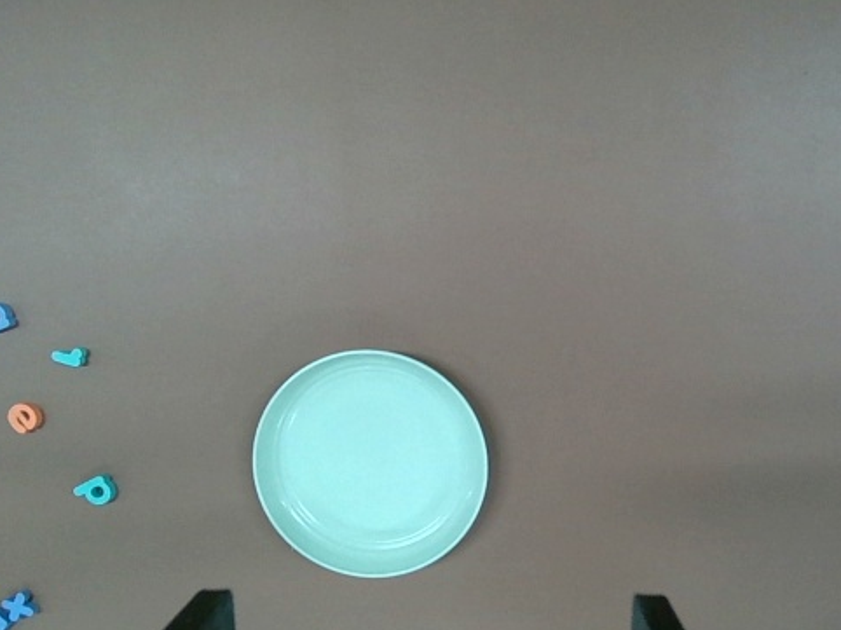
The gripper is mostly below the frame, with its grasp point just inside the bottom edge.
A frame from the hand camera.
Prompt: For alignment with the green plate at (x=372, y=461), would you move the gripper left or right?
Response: left

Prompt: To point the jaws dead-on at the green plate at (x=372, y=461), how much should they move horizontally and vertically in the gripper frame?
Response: 82mm left, then 73mm down

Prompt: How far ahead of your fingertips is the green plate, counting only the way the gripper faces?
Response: 417mm

